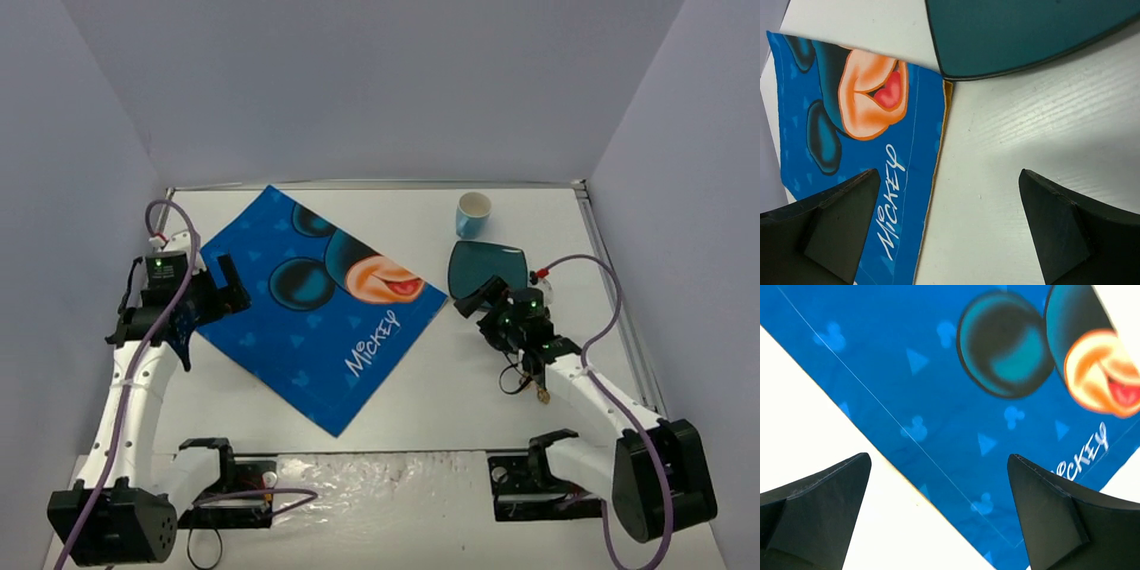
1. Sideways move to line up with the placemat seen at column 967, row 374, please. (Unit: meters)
0.034 m right
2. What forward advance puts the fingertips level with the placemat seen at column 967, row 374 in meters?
around 0.192 m
